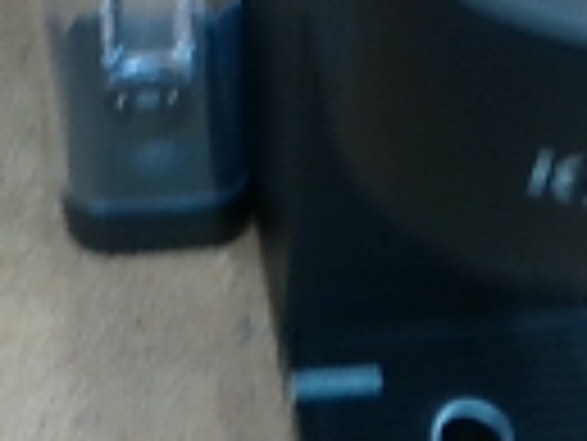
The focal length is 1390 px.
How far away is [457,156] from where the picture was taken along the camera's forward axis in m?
0.31

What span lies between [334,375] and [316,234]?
63mm

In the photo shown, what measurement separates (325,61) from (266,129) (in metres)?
0.15

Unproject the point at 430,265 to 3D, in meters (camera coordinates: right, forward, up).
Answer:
(0.048, 0.492, -0.016)

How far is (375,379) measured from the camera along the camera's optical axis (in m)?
0.50

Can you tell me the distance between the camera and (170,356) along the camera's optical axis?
540 millimetres

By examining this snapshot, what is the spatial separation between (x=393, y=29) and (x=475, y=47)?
0.075ft

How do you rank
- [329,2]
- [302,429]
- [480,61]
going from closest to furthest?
[480,61], [329,2], [302,429]

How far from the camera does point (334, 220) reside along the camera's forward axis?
463 mm

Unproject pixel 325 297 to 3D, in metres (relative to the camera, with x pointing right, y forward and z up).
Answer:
(0.011, 0.499, -0.028)

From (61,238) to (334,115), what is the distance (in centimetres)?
25.2

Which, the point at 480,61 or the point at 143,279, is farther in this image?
the point at 143,279

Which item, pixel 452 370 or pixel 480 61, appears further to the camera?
pixel 452 370

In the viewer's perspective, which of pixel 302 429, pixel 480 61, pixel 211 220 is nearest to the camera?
pixel 480 61

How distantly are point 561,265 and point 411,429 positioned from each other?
18.5 cm

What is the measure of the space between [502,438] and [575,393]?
34 millimetres

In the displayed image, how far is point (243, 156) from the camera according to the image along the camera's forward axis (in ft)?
1.82

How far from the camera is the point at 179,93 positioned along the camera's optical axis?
517 mm

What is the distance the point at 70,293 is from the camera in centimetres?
55.7

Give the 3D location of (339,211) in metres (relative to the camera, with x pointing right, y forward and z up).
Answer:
(0.015, 0.460, 0.003)

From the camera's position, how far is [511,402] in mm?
501

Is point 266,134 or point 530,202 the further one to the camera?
point 266,134

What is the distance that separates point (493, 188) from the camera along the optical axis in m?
0.31
